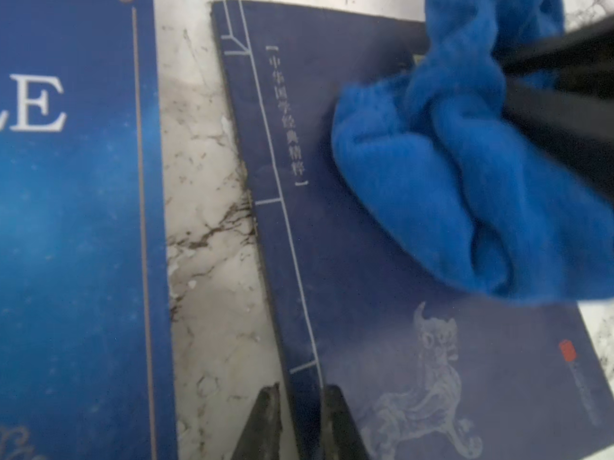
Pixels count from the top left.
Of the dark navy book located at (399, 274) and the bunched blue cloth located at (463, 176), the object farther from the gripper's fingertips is the bunched blue cloth.
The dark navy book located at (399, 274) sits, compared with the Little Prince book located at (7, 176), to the right in the photo.
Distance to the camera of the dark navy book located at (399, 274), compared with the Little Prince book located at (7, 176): farther.
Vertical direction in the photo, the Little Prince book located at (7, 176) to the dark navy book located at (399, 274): down.
